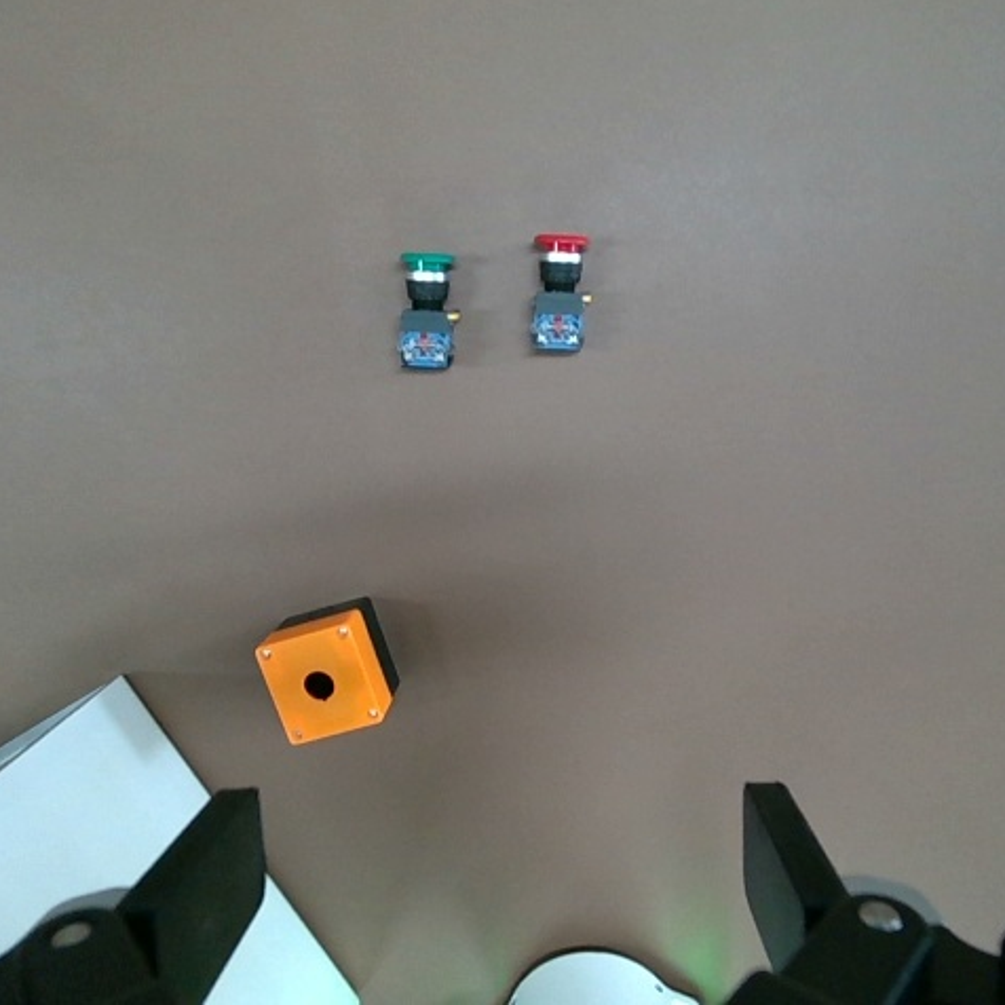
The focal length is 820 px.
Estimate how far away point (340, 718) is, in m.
0.58
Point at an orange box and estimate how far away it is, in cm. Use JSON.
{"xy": [326, 661], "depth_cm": 57.7}
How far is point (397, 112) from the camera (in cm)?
55.8
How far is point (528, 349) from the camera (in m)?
0.59
